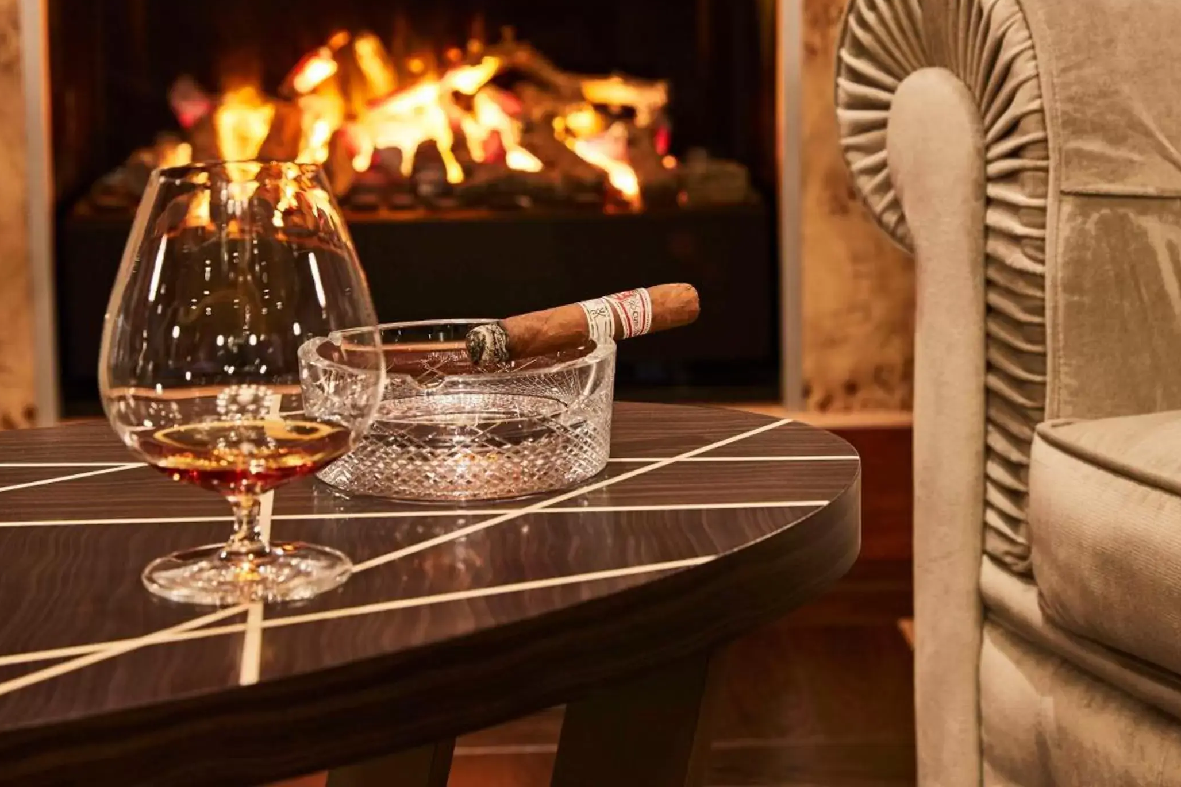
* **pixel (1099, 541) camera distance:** 122.0 cm.
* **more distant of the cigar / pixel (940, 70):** Pixel (940, 70).
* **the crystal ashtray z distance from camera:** 102.7 cm.
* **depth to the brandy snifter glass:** 92.8 cm.
